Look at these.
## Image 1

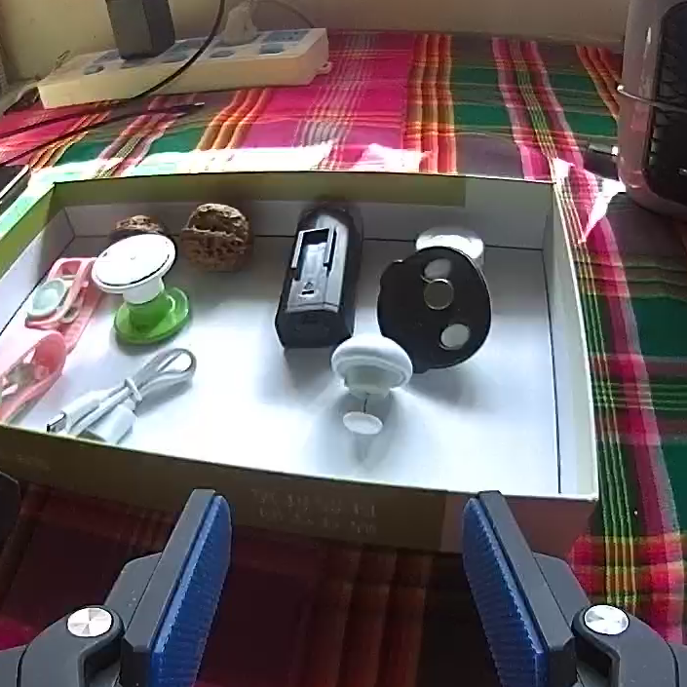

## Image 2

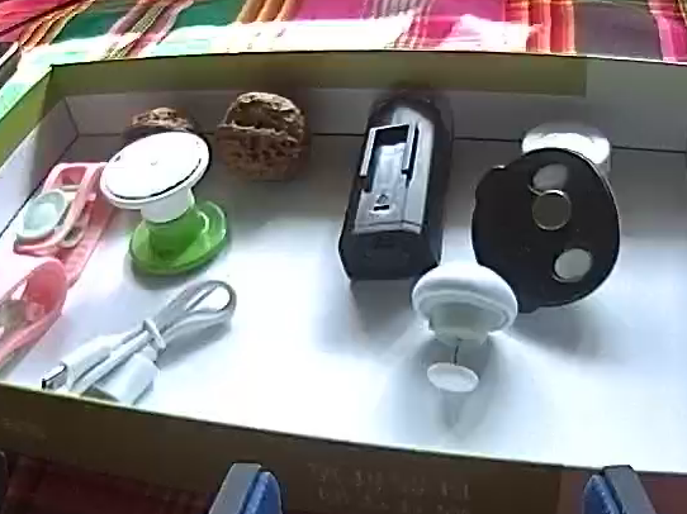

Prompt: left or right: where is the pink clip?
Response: left

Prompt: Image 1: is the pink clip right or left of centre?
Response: left

